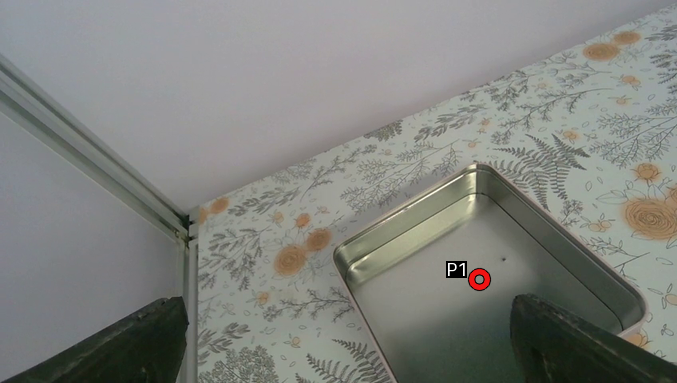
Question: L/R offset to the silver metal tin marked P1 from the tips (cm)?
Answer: right by 12.9

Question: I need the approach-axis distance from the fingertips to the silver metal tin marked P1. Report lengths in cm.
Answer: 19.3

